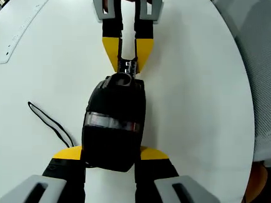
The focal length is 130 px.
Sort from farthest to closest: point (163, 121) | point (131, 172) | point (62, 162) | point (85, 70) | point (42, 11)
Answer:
point (42, 11)
point (85, 70)
point (163, 121)
point (131, 172)
point (62, 162)

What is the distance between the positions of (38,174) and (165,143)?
197 millimetres

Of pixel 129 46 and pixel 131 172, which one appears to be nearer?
pixel 131 172

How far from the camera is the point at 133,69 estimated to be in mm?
155

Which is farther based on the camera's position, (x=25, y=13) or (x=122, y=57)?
(x=25, y=13)

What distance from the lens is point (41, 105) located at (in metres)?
0.177

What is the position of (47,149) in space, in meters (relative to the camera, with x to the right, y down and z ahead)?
(-0.127, 0.077, 0.157)

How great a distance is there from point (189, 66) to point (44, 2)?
51.3 cm

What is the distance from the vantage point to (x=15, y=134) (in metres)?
0.159

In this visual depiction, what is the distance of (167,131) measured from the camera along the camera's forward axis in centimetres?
17.1

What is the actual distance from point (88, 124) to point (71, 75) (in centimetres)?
14.0

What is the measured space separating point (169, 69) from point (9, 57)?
0.383m

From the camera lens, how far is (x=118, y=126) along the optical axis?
9.0 cm

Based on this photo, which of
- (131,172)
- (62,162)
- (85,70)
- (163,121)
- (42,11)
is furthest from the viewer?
(42,11)

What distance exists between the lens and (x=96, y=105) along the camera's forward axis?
9.1cm

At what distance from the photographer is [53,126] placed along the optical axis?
16.8 cm

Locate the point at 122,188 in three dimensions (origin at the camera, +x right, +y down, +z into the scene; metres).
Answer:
(-0.013, 0.116, 0.147)

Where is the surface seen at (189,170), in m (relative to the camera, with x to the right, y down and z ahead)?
(0.078, 0.096, 0.155)

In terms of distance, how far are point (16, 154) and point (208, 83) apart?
1.147 feet

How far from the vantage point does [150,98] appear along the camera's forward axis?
0.184 m

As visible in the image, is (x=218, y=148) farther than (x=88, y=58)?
No

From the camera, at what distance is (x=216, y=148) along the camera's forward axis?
0.163 metres

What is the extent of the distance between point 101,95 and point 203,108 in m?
0.155
